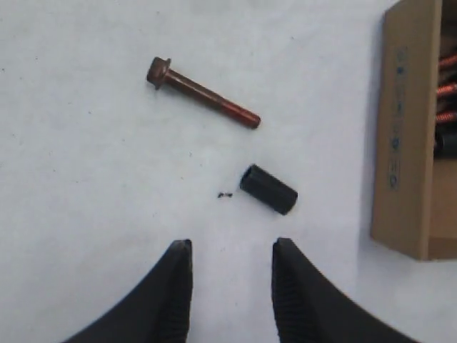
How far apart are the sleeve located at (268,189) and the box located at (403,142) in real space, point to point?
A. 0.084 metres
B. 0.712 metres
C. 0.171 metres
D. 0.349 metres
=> A.
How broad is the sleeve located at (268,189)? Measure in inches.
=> 0.7 inches
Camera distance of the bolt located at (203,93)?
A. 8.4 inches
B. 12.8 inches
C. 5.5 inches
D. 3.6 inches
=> A.
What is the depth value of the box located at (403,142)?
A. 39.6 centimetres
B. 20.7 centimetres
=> B.
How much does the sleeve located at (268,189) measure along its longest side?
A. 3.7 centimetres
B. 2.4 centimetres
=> A.
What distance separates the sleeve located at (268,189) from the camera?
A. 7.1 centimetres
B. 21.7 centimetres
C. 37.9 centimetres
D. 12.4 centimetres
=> B.
